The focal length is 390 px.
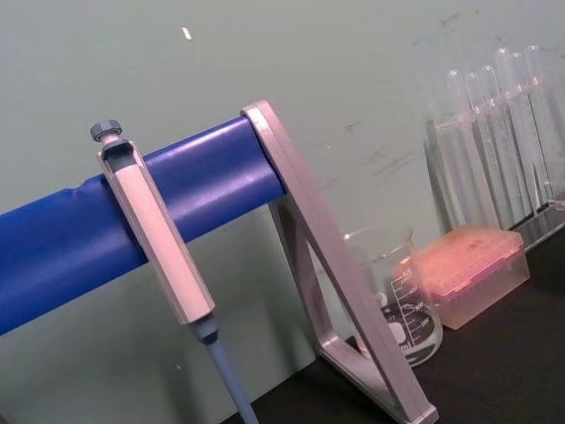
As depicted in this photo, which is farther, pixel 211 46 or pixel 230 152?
pixel 211 46

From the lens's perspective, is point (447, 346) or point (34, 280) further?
point (447, 346)

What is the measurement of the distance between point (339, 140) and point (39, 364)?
0.428 metres

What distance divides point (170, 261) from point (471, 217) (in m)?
0.492

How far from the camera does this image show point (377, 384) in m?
0.392

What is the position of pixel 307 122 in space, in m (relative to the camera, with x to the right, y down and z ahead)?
(0.032, -0.114, 0.498)

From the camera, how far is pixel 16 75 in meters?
0.392

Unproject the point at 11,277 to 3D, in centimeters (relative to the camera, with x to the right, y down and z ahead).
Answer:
(-16.3, 3.9, 23.7)

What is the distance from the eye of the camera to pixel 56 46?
0.402m

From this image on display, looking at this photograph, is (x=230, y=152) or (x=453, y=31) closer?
(x=230, y=152)

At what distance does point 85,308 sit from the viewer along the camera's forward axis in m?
0.420

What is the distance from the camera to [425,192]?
56.7cm

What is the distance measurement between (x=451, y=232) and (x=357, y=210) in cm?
14.7

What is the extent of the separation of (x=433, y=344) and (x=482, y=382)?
0.066 meters

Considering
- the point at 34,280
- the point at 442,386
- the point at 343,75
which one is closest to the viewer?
the point at 34,280

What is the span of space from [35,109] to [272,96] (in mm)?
254

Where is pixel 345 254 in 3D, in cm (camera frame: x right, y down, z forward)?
(5.1, 3.4, 31.6)

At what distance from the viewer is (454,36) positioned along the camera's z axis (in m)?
0.568

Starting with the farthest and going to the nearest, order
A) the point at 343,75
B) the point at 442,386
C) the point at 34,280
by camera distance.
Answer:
the point at 343,75 → the point at 442,386 → the point at 34,280

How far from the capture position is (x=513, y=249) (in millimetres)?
479

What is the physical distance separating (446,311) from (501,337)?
2.46 inches

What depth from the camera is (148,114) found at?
43.5 cm

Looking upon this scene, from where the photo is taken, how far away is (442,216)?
58.0cm
